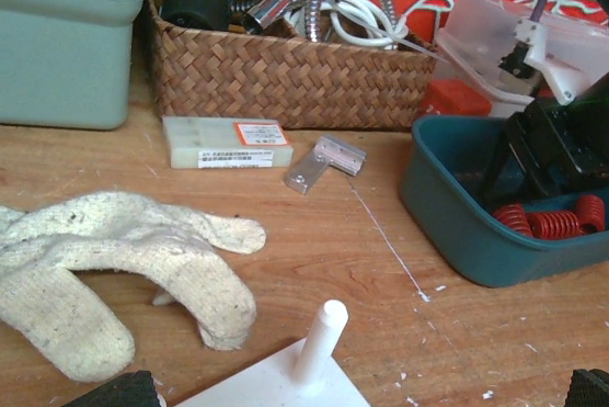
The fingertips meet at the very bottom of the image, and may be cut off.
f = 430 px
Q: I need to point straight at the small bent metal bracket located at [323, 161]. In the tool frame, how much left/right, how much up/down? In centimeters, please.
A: Left by 3.5 centimeters / down by 2.9 centimeters.
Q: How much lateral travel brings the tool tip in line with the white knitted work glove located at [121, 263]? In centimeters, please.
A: Left by 11.4 centimeters.
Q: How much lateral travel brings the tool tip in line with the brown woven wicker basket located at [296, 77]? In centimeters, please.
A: Left by 5.7 centimeters.
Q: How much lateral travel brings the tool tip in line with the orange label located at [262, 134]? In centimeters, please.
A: Left by 8.6 centimeters.
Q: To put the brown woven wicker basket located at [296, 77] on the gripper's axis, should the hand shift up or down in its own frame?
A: Up.
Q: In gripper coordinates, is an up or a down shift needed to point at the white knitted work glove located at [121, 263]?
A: Down.
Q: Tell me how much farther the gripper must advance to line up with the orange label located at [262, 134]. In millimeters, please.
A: 296 millimeters.
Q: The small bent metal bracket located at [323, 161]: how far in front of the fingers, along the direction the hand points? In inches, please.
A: 11.9 inches.
